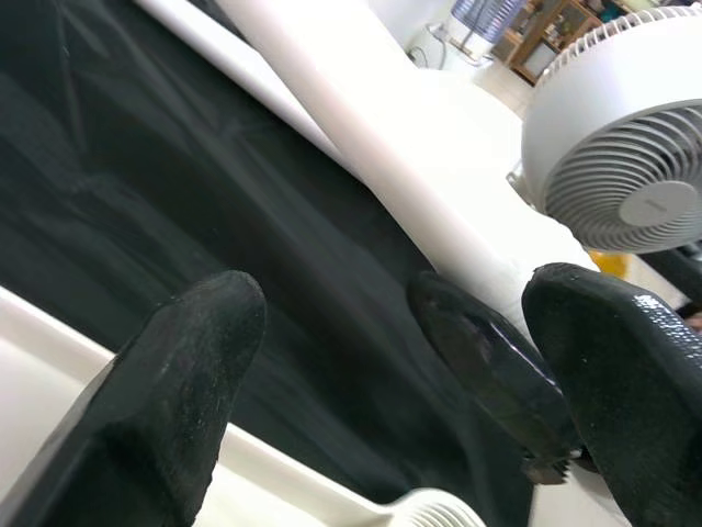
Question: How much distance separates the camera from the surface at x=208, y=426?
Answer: About 6.9cm

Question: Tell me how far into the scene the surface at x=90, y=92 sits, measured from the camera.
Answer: About 24.6cm

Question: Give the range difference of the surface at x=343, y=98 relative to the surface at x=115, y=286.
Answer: About -4.5cm

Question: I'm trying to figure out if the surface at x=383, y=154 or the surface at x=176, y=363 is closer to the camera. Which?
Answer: The surface at x=176, y=363

